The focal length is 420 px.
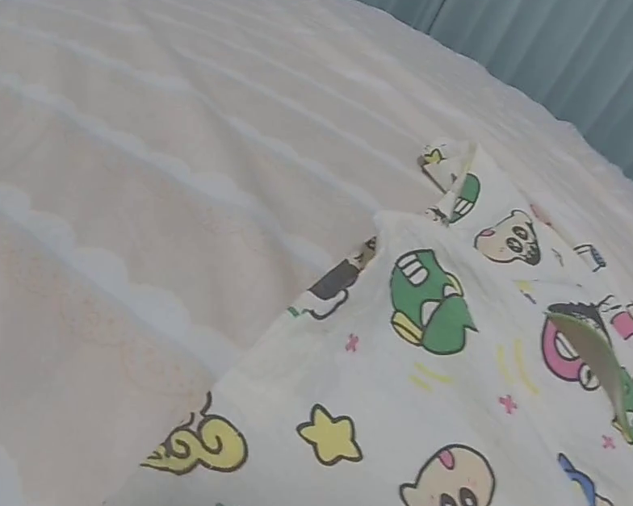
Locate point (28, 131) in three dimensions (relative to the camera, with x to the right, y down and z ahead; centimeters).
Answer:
(-14.3, -7.1, 19.0)

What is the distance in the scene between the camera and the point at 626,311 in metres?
0.277

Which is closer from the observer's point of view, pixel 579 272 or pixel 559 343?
pixel 559 343

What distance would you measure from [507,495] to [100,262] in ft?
0.561

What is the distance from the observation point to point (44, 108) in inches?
8.30

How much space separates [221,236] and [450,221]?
15.6cm

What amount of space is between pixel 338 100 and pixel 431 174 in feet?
0.370

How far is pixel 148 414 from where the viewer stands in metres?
0.105

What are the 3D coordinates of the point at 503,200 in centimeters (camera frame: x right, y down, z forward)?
(12.2, -3.8, 27.4)

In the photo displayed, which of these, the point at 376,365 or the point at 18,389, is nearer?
the point at 18,389

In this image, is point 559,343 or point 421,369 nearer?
point 421,369

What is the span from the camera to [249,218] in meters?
0.193

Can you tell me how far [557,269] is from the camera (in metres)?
0.263

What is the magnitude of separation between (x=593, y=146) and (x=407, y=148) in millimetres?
1290

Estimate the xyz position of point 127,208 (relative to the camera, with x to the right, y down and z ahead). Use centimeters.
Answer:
(-7.9, -2.2, 17.0)

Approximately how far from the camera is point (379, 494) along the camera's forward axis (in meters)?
0.112

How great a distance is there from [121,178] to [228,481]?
146mm

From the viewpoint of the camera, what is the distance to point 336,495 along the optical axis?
0.349ft

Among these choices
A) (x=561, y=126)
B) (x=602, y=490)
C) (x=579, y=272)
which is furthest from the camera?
(x=561, y=126)

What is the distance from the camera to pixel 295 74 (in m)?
0.387

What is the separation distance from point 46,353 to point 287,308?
0.087 meters

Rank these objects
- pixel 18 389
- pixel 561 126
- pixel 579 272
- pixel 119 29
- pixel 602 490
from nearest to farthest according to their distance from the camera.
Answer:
pixel 18 389
pixel 602 490
pixel 579 272
pixel 119 29
pixel 561 126

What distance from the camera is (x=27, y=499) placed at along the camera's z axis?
0.074 metres
